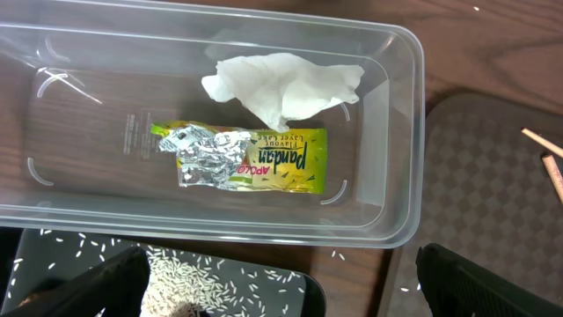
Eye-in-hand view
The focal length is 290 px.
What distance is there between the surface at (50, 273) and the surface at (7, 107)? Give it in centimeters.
approx. 15.1 cm
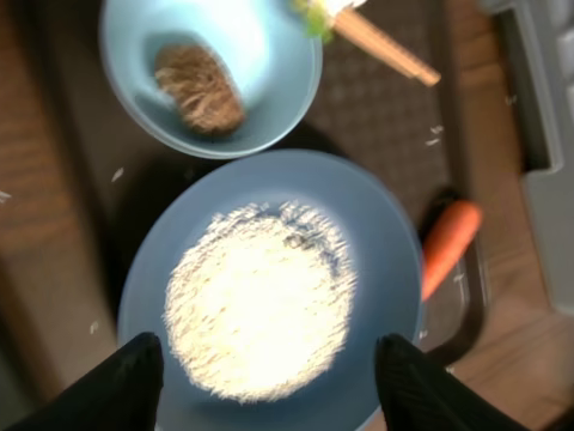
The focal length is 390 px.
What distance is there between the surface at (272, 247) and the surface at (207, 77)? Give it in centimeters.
approx. 12.2 cm
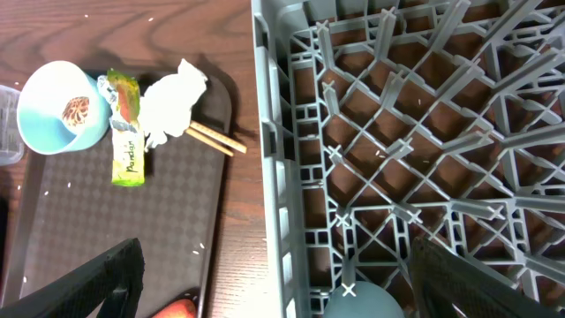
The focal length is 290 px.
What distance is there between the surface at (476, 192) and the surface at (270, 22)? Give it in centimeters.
approx. 25.2 cm
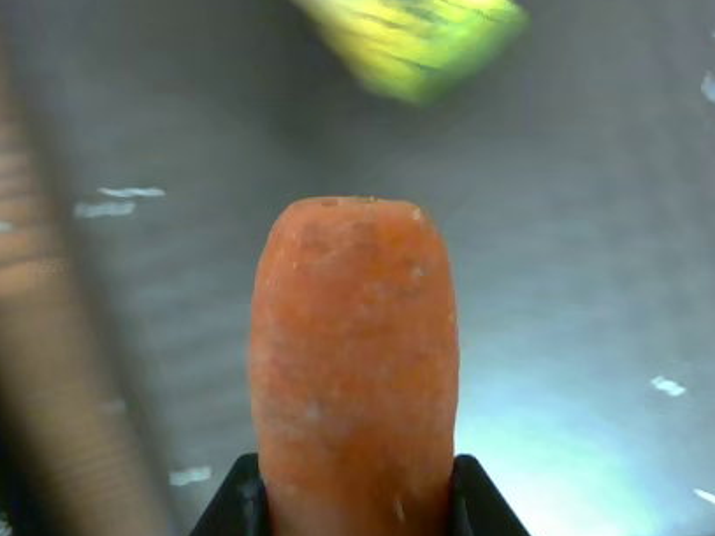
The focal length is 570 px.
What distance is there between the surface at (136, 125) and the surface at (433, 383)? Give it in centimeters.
approx. 20.6 cm
